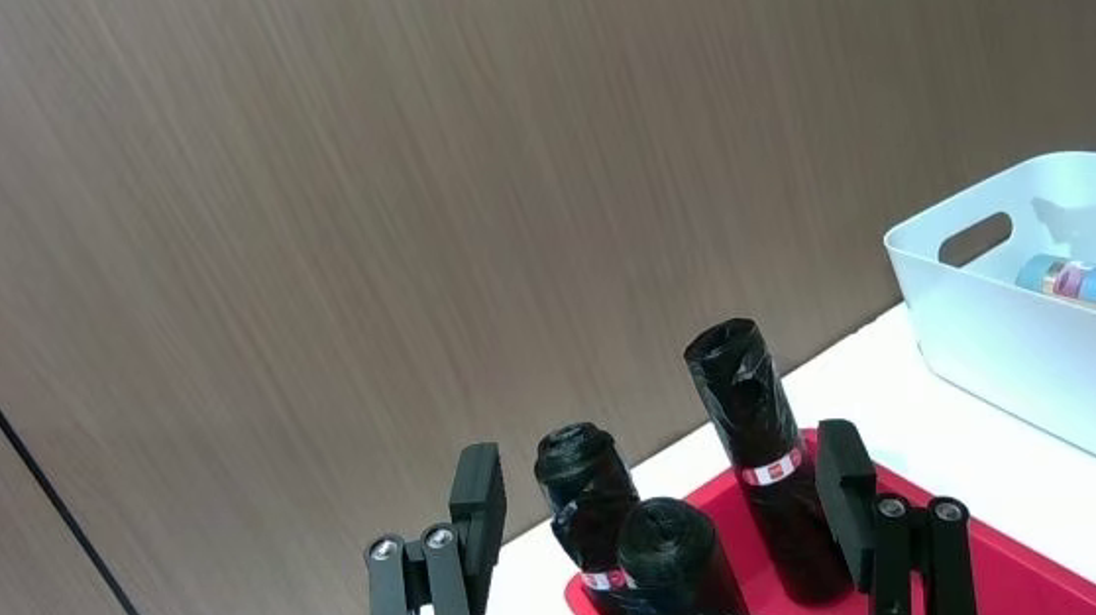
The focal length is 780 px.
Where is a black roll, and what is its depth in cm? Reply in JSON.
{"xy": [674, 562], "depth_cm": 27.6}
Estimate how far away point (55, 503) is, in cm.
44.7
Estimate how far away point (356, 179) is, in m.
0.50
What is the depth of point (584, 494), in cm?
36.0
